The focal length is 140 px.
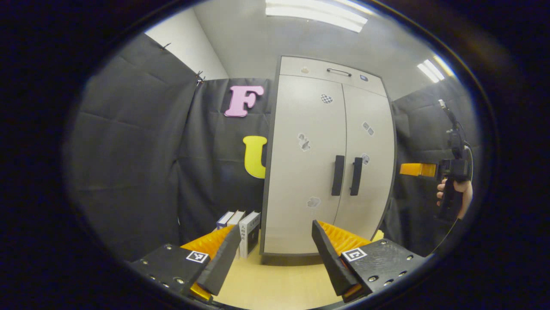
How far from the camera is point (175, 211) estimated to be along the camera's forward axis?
806 mm

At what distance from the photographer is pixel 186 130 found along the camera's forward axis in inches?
38.10

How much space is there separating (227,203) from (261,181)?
0.358m

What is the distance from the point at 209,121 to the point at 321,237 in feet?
3.851

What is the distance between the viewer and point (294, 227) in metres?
0.477

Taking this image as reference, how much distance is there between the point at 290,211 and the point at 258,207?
0.612 m

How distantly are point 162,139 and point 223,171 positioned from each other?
1.832ft

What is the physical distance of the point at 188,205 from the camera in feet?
3.038

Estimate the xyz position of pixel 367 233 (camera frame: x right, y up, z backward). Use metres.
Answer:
(0.481, -0.450, -0.476)

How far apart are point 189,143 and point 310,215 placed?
1.035 meters

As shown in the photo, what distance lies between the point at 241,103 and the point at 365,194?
1.148 metres

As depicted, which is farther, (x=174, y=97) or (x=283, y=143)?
(x=174, y=97)

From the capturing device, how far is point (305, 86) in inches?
18.75

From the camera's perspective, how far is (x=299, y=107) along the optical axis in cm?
47.6

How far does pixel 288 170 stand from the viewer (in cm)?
47.6

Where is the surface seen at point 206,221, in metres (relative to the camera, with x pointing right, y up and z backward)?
(-0.592, -0.648, -0.970)

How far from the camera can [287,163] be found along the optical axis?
47.6 cm

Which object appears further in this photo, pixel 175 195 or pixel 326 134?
pixel 175 195

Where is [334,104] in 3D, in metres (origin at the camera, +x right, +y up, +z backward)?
(0.237, 0.230, -0.474)

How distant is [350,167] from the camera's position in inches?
18.65
